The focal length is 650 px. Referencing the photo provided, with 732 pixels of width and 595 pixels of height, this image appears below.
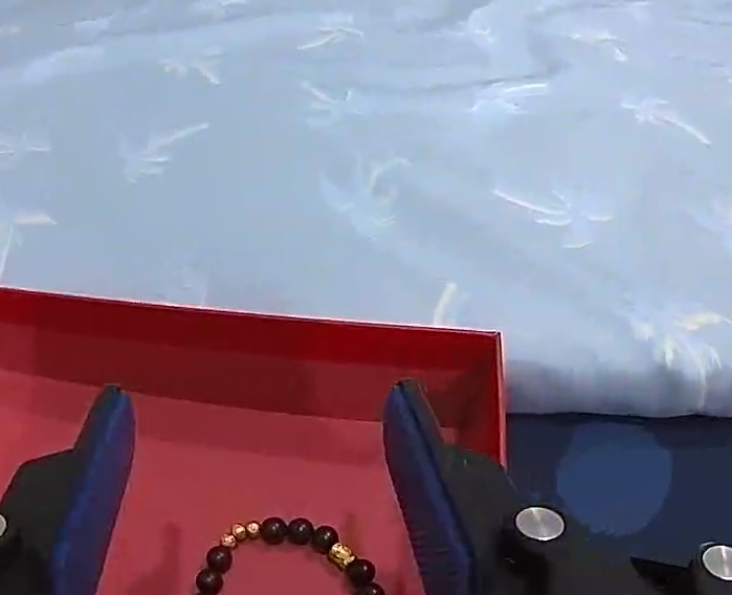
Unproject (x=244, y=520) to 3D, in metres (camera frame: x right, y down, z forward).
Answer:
(-0.037, 0.072, 0.197)

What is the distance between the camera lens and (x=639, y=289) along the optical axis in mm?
221

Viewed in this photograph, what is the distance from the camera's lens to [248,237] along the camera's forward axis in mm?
246

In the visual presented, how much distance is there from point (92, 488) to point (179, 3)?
426 mm

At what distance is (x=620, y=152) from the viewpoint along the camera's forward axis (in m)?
0.284

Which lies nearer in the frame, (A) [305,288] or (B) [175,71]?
(A) [305,288]

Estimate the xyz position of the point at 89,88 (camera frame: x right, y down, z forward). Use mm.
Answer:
(-156, -119, 333)

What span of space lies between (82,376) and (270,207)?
0.329 ft

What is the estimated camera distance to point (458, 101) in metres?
0.315

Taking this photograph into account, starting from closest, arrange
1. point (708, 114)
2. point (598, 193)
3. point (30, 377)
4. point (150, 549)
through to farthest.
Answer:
point (150, 549) < point (30, 377) < point (598, 193) < point (708, 114)

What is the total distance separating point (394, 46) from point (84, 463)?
1.080ft

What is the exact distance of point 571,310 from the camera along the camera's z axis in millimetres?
215

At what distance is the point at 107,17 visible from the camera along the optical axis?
1.356ft

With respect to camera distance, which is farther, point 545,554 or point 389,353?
point 389,353

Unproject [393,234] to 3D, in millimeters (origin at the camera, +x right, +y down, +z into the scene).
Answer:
(10, -24, 244)

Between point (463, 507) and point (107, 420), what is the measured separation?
0.060 m

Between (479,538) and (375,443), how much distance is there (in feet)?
0.448

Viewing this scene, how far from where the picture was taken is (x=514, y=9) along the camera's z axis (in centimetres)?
40.5

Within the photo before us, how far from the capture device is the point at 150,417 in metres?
0.222

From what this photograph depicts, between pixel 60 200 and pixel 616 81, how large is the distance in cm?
30.0

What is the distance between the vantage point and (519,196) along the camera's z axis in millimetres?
260

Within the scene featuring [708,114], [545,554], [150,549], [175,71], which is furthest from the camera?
[175,71]

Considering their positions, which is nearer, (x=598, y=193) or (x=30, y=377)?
(x=30, y=377)
